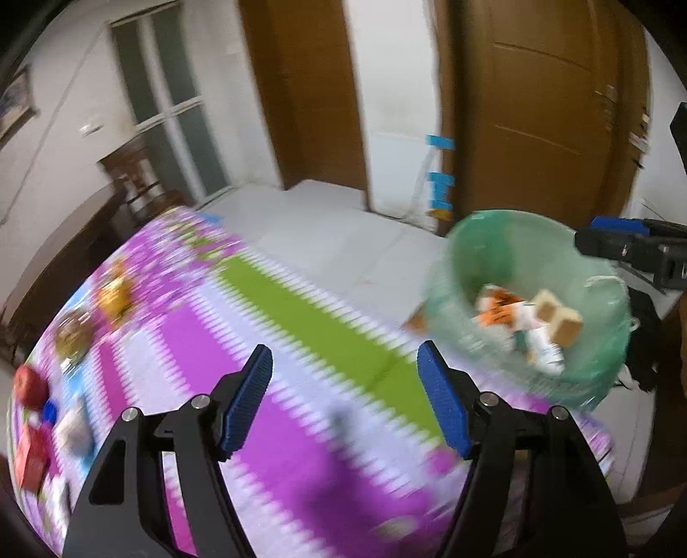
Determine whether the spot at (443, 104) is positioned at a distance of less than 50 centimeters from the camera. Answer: nope
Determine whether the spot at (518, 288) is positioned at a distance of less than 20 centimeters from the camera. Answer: nope
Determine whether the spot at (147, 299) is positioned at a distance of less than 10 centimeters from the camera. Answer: nope
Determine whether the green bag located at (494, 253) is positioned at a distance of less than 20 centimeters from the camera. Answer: nope
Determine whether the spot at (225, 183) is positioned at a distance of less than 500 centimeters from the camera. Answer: yep
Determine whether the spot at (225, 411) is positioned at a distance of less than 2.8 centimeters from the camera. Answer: nope
